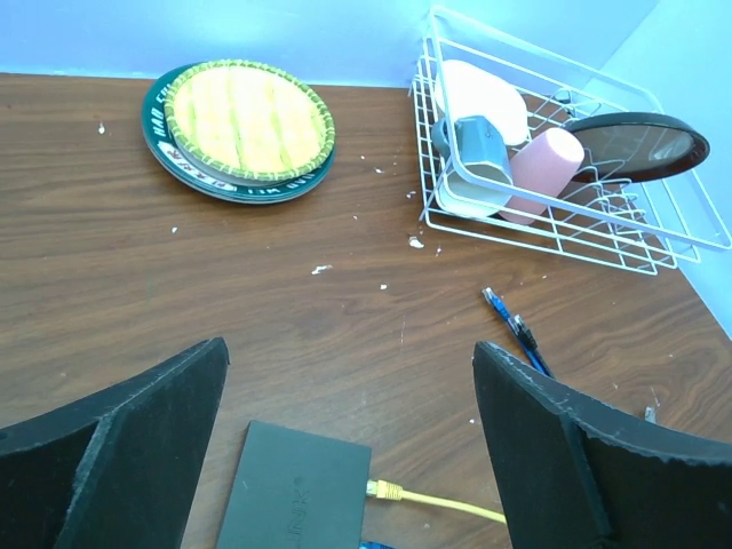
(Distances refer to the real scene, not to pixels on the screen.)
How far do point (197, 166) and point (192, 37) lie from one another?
0.157 metres

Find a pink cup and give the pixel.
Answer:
(547,172)

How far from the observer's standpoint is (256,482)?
0.315 m

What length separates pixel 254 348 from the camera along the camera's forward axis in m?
0.389

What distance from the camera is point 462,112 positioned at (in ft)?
1.895

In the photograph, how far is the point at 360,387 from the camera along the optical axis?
1.336 feet

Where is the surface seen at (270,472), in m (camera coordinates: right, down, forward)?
(-0.075, 0.141, 0.322)

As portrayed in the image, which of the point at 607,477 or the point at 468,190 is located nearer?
the point at 607,477

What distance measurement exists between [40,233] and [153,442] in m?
0.365

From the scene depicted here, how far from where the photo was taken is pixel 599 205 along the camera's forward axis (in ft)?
2.209

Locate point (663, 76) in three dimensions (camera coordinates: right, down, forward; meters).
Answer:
(0.474, -0.330, 0.719)

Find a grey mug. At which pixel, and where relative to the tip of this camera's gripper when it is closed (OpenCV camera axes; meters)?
(480, 150), offset (0.125, -0.163, 0.336)

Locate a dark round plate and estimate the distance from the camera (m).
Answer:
[635,144], 0.570 m

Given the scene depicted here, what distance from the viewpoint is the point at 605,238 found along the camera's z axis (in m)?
0.656

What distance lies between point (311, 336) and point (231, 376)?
80 mm

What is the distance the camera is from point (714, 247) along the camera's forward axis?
0.559 m

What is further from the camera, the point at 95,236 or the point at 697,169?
the point at 697,169

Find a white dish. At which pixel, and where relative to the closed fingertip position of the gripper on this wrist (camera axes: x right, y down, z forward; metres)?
(486, 92), offset (0.166, -0.284, 0.470)

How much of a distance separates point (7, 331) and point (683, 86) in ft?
3.004

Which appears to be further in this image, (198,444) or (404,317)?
(404,317)

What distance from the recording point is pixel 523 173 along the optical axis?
0.523 metres
